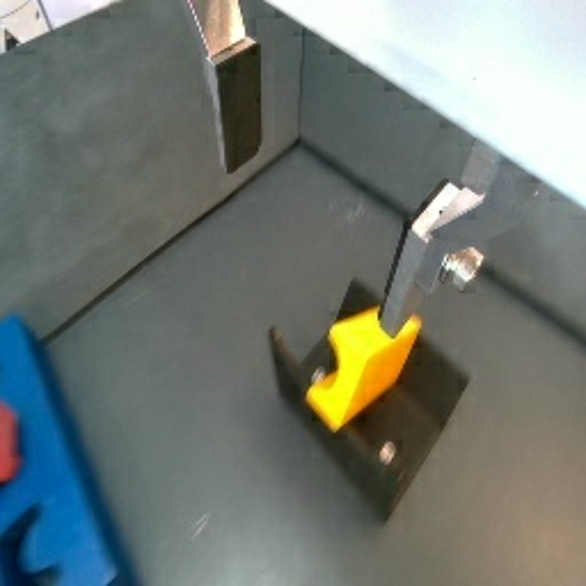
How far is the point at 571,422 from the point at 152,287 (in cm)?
41.7

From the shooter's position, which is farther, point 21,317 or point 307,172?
point 307,172

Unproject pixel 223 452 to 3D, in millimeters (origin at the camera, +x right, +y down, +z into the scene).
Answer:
(-54, 102, 309)

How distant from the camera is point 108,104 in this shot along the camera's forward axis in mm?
407

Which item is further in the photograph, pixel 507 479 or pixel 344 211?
pixel 344 211

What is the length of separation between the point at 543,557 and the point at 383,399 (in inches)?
5.31

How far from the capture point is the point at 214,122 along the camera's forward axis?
0.471 metres

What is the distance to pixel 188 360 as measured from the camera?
0.358 m

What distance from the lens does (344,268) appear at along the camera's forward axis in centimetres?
40.0

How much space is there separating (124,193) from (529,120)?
426mm

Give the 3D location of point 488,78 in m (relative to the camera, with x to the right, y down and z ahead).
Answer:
(0.036, -0.029, 0.063)

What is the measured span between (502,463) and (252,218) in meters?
0.325

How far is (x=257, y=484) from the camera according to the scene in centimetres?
29.4

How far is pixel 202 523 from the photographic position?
0.282 meters

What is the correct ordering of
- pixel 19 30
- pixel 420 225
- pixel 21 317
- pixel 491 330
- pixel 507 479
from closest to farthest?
pixel 420 225 → pixel 507 479 → pixel 491 330 → pixel 21 317 → pixel 19 30

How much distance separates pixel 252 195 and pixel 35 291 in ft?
0.857

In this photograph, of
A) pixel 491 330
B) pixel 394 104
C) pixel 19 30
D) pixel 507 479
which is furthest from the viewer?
pixel 19 30

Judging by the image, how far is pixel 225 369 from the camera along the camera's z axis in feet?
1.147

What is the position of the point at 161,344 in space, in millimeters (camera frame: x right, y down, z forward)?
(-129, 38, 371)

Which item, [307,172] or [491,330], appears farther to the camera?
[307,172]

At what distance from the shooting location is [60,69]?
1.270ft

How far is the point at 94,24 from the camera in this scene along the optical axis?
0.402 meters

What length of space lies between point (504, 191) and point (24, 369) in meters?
0.363
